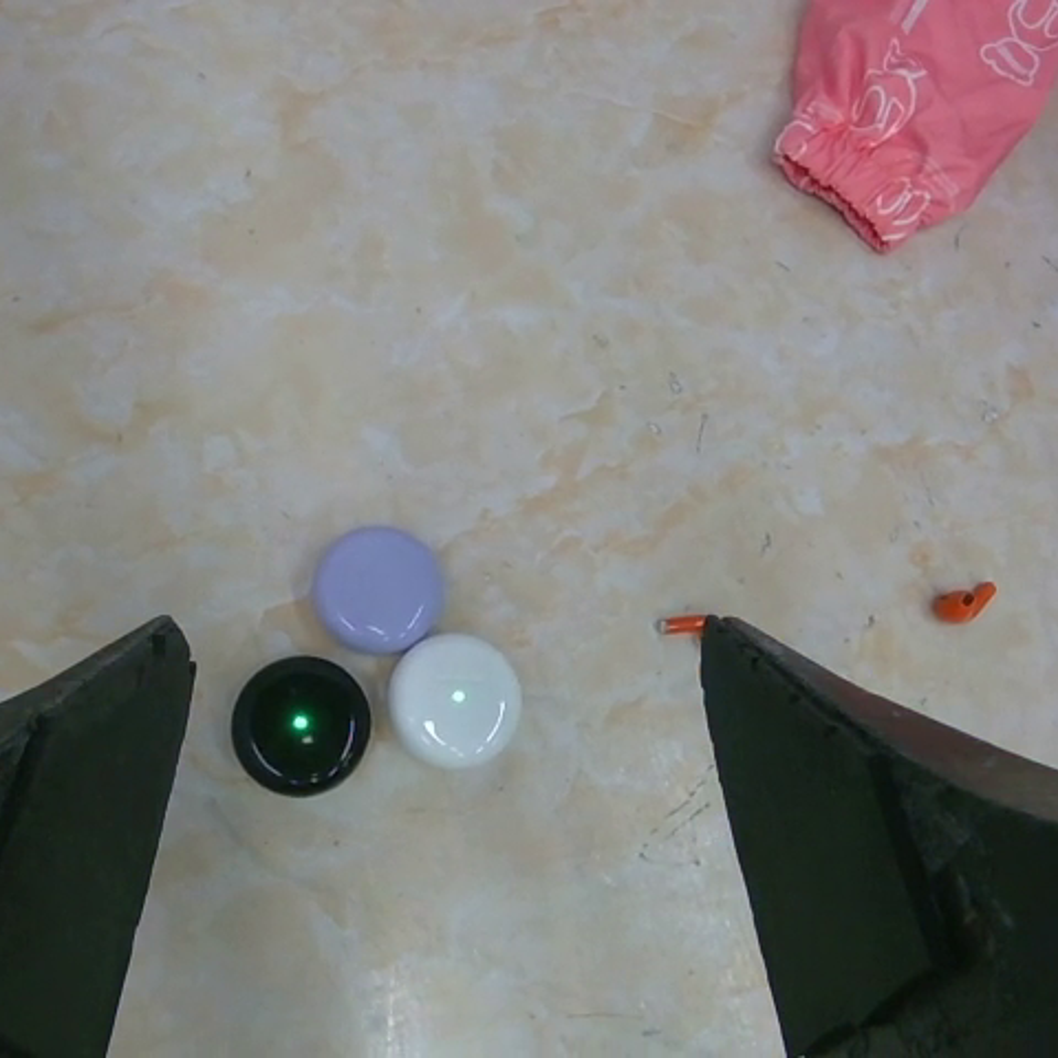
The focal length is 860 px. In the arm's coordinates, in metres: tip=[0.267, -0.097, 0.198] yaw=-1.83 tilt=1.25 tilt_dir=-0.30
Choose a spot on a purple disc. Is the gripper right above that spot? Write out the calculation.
Purple disc: at (380, 594)
Going straight down, the gripper lands at: (403, 765)
Error right in the picture ≈ -0.010 m
Error up in the picture ≈ 0.058 m
Picture right, in the arm's axes = (cos(yaw), sin(yaw)) = (cos(-1.83), sin(-1.83)) = (-0.256, -0.967)
Picture up, in the arm's axes = (-sin(yaw), cos(yaw)) = (0.967, -0.256)
Move = error right × picture right + error up × picture up = -0.010 × (-0.256, -0.967) + 0.058 × (0.967, -0.256) = (0.059, -0.005) m
New position = tip + move = (0.267, -0.097) + (0.059, -0.005) = (0.326, -0.102) m
Length of the move = √(0.059² + (-0.005)²) = 0.059 m
Lined up (within 0.02 m)? 0.059 ≥ 0.02, so no
